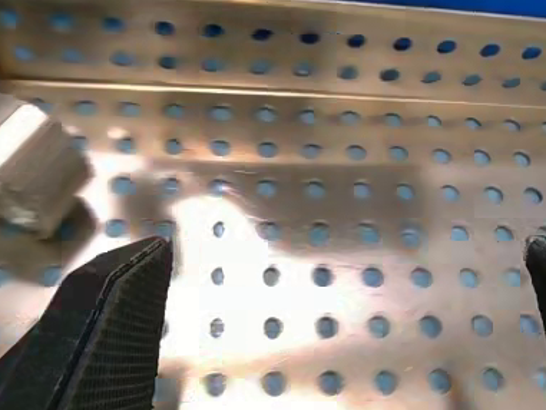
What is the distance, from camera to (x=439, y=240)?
0.17 metres

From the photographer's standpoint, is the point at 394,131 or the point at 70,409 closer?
the point at 70,409

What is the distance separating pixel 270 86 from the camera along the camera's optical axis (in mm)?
185

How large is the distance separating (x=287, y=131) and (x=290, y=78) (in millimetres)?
18

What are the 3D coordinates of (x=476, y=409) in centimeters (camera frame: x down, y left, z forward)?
(5.3, -5.3, 14.6)

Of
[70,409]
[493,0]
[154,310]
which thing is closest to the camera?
[70,409]

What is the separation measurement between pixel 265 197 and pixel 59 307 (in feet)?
0.32

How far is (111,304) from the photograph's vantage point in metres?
0.07

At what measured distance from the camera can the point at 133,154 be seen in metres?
0.17

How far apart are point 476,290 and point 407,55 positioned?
74 millimetres

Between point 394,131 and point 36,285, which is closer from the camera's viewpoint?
point 36,285

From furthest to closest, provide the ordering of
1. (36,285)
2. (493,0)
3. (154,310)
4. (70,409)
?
(493,0) > (36,285) > (154,310) > (70,409)

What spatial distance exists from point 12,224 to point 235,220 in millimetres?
60

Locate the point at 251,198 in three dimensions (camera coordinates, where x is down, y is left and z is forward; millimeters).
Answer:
(-2, 6, 167)

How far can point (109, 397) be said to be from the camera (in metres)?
0.07

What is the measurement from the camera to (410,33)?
16.7cm

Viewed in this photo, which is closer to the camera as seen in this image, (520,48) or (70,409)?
(70,409)

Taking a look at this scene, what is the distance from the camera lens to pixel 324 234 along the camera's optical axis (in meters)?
0.17

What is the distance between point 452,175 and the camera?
0.18 meters

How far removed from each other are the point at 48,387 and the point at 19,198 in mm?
86

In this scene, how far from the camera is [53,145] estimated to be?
14.2cm

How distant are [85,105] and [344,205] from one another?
85 millimetres

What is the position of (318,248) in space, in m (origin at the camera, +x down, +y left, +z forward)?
(0.012, -0.013, 0.162)
